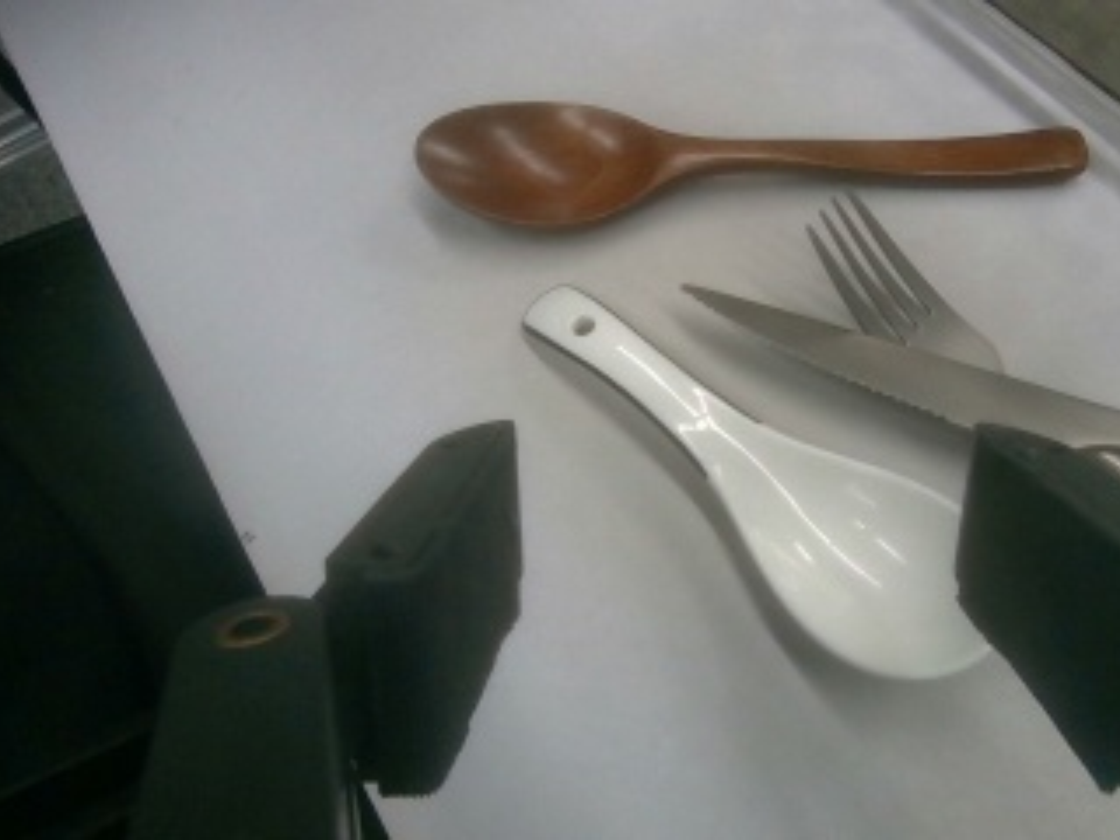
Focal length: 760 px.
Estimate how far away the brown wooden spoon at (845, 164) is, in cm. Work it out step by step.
Real size: about 18.1 cm
Opposite edges: (418, 164), (1086, 164)
Size in the image = 1086 - 418 = 668 px
Distance from the camera = focal length * real size / size in the image = 760 * 18.1 / 668 = 20.6 cm
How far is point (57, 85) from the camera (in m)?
0.239
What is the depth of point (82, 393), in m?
0.218
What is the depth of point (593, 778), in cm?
16.2
